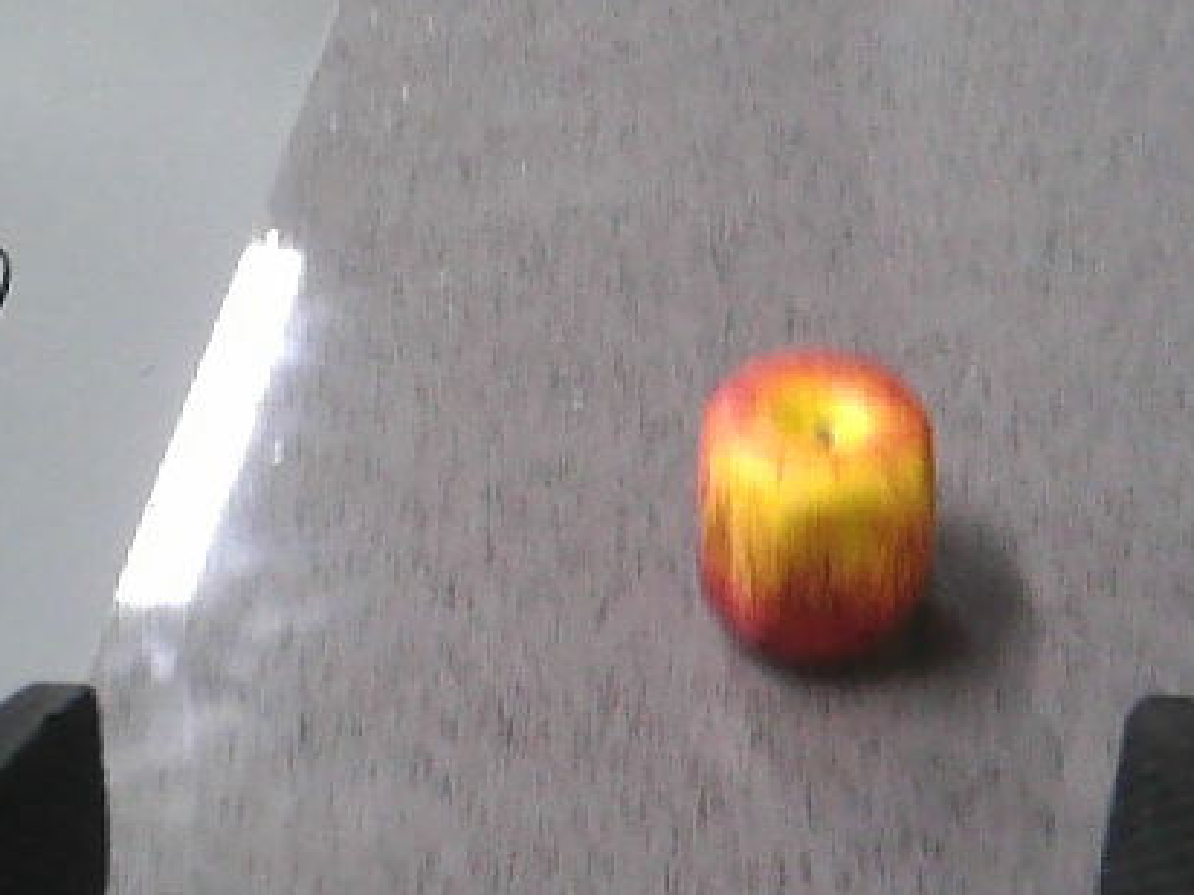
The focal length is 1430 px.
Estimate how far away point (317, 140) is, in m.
0.591
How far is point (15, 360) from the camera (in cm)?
179.0
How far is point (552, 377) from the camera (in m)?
0.480
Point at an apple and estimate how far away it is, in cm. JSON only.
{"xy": [818, 473], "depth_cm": 35.3}
